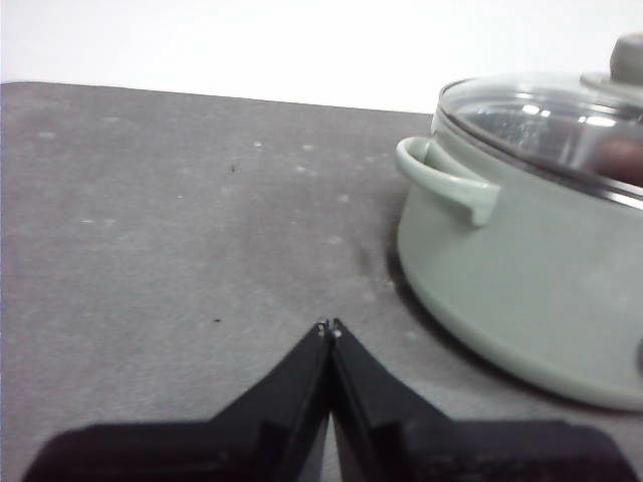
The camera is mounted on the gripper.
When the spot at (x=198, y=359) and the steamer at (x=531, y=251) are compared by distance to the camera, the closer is the steamer at (x=531, y=251).
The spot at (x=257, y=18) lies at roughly 69.8 cm from the camera.
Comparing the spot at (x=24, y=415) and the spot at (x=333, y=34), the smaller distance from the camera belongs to the spot at (x=24, y=415).
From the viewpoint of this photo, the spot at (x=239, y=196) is 45.5 cm away.
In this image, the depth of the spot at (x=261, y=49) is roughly 72.4 cm.
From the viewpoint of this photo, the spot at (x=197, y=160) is 51.7 cm away.
